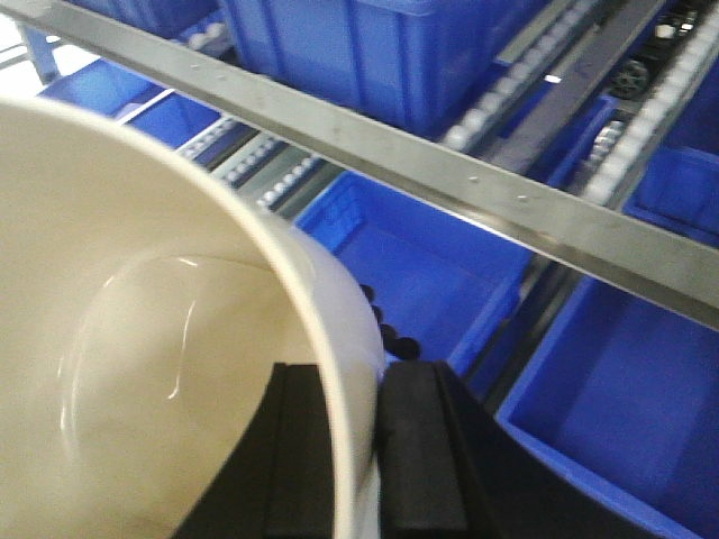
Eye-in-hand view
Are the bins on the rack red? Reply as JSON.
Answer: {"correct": false, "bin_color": "blue"}
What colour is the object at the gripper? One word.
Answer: Cream
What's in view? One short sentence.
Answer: There are blue bins, a metal rack with rollers, a smooth cream-coloured rounded object and black gripper parts.
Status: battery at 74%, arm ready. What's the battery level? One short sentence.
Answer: The battery is at 74%.
how far away is the point located at (135, 337) from the spot at (626, 326)
Use mm. No need to be exact.
Answer: 1083 mm
